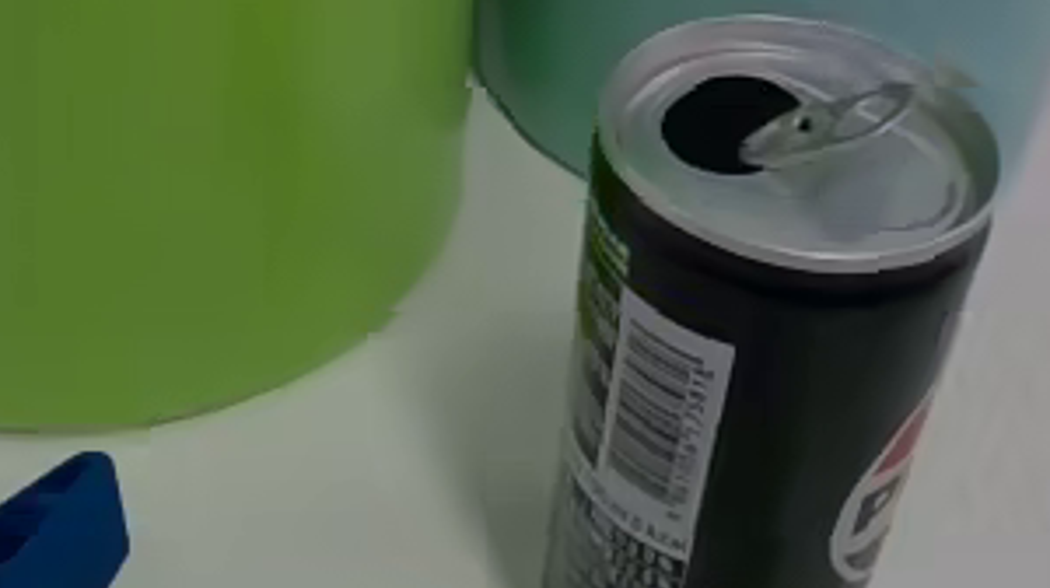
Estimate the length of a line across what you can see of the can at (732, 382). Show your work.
Actual size ≈ 4.7 cm
Opposite edges: (571, 359), (925, 410)
Size in pixels = √((925 − 571)² + (410 − 359)²) = 358 px
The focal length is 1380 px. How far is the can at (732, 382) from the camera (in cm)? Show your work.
Depth = focal length × actual size / size in pixels = 1380 × 4.7 / 358 = 18.1 cm
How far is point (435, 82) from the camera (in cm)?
26.8
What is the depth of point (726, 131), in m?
0.178
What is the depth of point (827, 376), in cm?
16.6
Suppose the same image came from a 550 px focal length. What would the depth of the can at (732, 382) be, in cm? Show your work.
Depth = focal length × actual size / size in pixels = 550 × 4.7 / 358 = 7.2 cm
